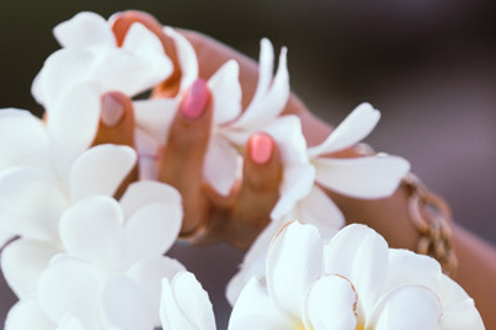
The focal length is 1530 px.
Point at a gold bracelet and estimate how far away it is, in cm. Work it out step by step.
Location: (431, 224)
Edges: (410, 173), (451, 275)
Apparent size = sqrt((451 - 410)**2 + (275 - 173)**2) = 110 px
Physical size ~ 5.0 cm
Depth = focal length * physical size / apparent size = 1530 * 5.0 / 110 = 69.5 cm
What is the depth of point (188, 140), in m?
0.63
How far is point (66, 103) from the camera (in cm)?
57.7
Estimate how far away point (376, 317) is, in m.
0.44
